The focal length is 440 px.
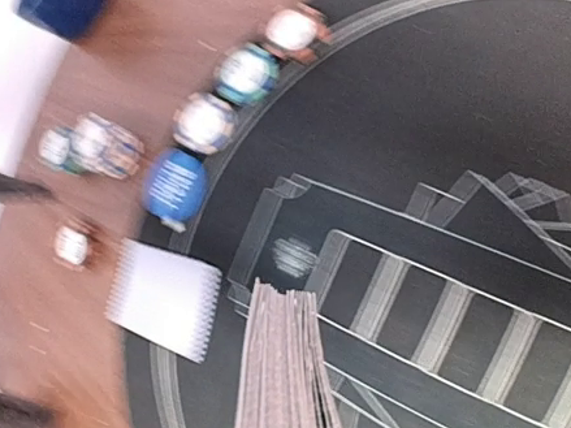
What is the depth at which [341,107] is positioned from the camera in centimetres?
25.1

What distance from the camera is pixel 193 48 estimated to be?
0.339 metres

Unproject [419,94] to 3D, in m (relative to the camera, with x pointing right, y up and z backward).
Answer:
(0.073, 0.065, -0.228)

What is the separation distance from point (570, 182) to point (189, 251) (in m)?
0.230

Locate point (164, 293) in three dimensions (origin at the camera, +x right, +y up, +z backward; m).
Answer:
(-0.083, -0.054, -0.291)

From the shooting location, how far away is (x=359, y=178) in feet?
0.774

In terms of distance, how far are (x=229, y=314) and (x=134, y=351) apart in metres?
0.092

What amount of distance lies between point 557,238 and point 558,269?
1.4 cm

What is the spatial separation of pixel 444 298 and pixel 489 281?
23 millimetres

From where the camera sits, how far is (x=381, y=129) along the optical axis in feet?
0.772

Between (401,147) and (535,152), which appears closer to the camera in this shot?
(535,152)

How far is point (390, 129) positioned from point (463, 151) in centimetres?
4.3

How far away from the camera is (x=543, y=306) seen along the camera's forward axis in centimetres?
17.4

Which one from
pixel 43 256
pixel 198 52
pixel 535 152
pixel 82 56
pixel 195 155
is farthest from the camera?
pixel 82 56

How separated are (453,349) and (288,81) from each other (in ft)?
0.617

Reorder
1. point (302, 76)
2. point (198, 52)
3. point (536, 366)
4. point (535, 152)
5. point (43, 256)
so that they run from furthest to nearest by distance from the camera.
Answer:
1. point (43, 256)
2. point (198, 52)
3. point (302, 76)
4. point (535, 152)
5. point (536, 366)

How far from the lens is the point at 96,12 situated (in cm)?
42.7

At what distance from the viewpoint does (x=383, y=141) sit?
234 millimetres

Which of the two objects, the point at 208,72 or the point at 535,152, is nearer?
the point at 535,152

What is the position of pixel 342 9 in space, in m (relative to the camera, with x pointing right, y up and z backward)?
(0.037, 0.134, -0.267)

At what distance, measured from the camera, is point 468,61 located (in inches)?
8.51

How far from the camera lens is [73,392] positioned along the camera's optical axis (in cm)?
33.0

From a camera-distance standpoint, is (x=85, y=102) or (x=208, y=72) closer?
(x=208, y=72)
